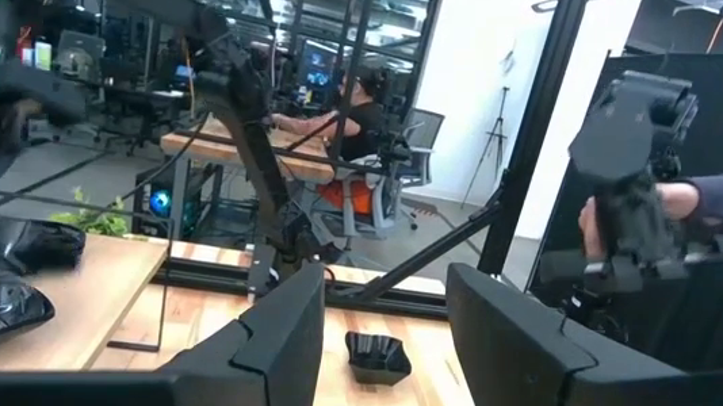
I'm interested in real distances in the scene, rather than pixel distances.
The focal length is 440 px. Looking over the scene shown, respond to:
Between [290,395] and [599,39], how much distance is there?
416.8 cm

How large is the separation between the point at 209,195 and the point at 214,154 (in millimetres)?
1044

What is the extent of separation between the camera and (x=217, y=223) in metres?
2.688

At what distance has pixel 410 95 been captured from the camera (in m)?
4.632

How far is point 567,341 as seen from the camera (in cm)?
6.7

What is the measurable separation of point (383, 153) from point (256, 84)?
4.838 feet

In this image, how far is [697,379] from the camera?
4.0cm

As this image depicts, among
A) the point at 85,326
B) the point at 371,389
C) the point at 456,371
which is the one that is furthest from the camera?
the point at 456,371

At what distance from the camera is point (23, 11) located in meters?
0.362

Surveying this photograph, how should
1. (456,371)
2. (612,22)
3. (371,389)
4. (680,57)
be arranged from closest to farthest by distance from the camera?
1. (371,389)
2. (456,371)
3. (680,57)
4. (612,22)

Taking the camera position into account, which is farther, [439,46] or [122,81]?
[439,46]

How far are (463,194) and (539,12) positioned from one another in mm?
1939

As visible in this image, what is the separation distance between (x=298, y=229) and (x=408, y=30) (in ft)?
13.947

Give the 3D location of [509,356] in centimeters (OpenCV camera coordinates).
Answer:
(2.5, 2.6, 7.4)

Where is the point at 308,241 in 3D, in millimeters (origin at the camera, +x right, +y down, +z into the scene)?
(-87, 63, 710)

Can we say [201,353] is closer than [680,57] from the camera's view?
Yes

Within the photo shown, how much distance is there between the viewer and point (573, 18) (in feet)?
2.232

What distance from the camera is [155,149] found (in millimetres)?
3902

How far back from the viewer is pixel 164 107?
12.336ft

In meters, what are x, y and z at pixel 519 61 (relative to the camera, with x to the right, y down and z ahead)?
(1.583, -1.422, 4.474)

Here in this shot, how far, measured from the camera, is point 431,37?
14.557ft

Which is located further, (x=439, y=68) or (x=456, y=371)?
(x=439, y=68)

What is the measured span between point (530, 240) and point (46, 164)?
13.282 feet
